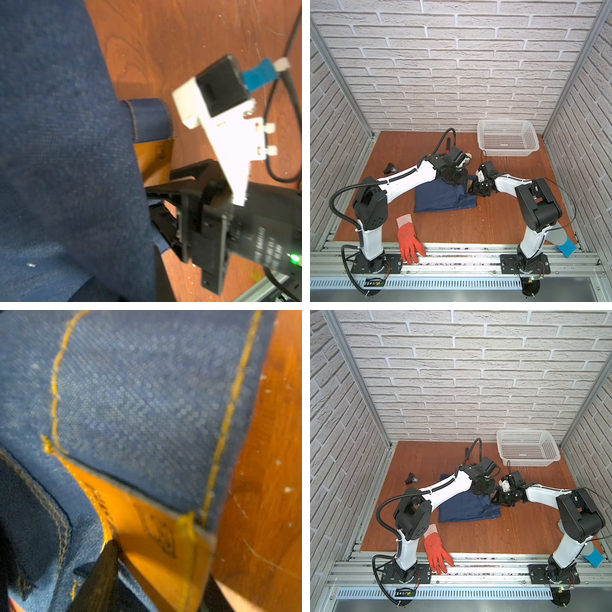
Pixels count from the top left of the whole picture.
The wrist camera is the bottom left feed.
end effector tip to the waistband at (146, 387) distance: 7.4 cm
